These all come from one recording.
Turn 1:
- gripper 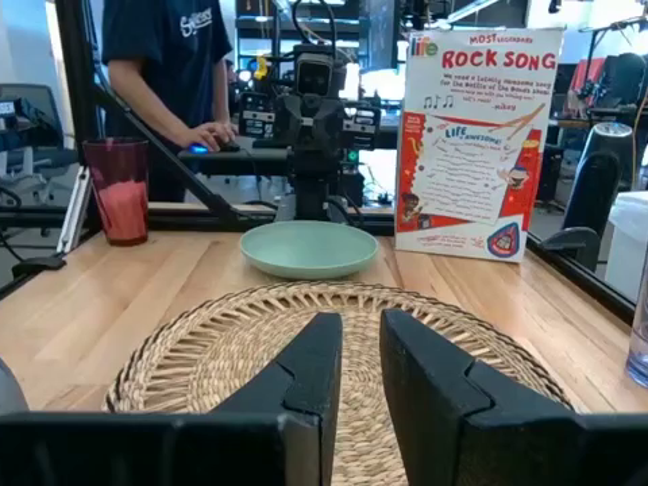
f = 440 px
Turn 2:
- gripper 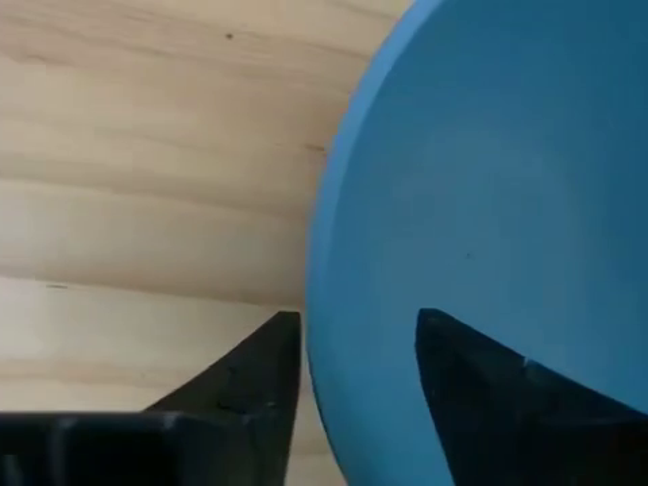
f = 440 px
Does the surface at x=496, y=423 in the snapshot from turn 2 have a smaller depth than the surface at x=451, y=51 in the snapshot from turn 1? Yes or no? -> Yes.
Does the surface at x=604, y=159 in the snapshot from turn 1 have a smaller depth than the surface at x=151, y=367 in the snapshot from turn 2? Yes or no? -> No.
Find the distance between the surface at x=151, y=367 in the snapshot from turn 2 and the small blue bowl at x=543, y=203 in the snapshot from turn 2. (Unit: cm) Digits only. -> 14.8
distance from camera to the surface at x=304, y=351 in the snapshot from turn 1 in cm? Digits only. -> 7.9
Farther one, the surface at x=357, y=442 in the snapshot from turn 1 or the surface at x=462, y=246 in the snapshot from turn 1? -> surface at x=462, y=246 in the snapshot from turn 1
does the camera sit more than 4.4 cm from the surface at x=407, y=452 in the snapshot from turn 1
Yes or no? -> Yes.
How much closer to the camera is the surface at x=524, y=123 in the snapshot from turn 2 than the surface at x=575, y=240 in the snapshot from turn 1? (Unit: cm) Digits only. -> 52.9
